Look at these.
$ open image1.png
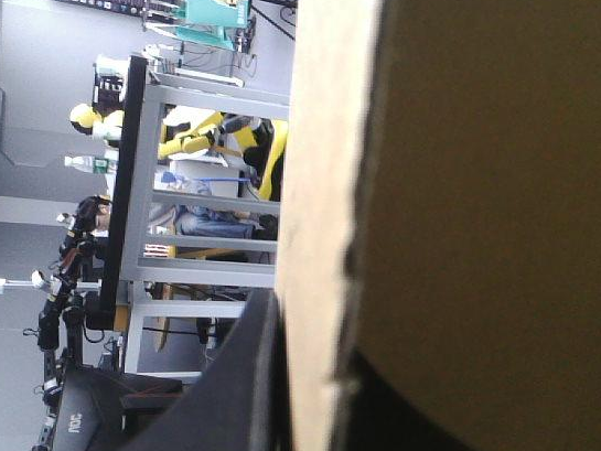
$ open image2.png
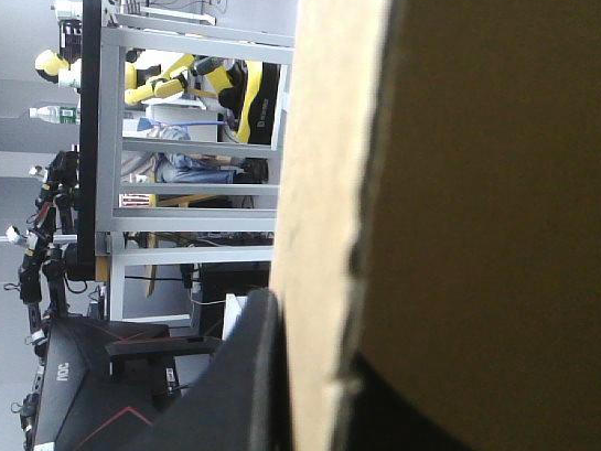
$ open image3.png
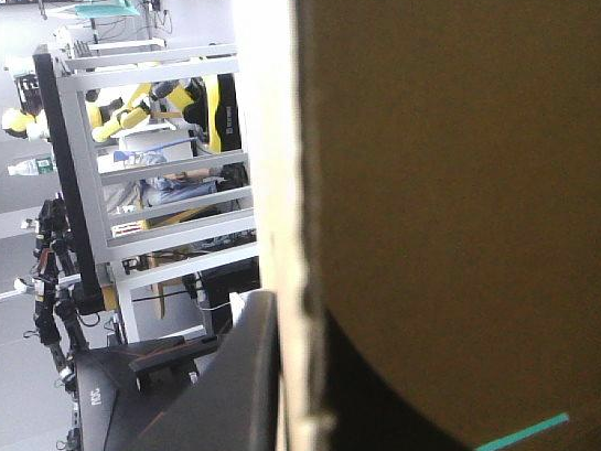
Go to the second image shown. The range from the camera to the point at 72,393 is 1.5 metres.
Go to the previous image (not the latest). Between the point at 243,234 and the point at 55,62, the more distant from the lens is the point at 55,62.
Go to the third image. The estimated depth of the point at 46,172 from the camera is 2.2 metres.
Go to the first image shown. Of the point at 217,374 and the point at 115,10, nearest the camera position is the point at 217,374.
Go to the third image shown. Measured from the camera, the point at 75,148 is 1.7 metres away.
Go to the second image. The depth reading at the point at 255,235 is 2.1 metres.
